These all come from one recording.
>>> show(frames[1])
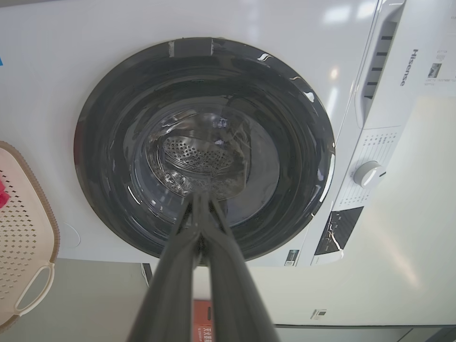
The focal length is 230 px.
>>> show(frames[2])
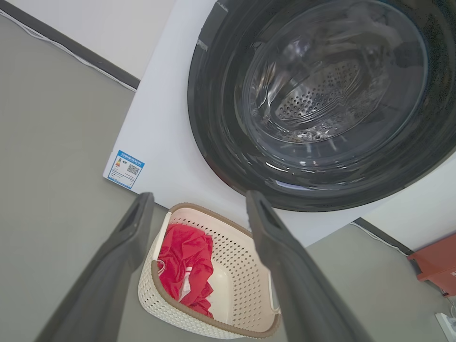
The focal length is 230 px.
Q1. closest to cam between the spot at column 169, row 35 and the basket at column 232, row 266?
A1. The spot at column 169, row 35 sits closer.

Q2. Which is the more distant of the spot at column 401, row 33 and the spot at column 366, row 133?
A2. The spot at column 366, row 133 is the more distant one.

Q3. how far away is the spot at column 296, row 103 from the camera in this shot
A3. It's 47.0 centimetres away.

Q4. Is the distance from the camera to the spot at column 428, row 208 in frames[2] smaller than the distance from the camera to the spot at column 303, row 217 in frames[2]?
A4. No

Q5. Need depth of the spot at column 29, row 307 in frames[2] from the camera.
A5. About 36.8 centimetres.

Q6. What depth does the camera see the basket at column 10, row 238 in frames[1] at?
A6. The depth is 45.5 centimetres.

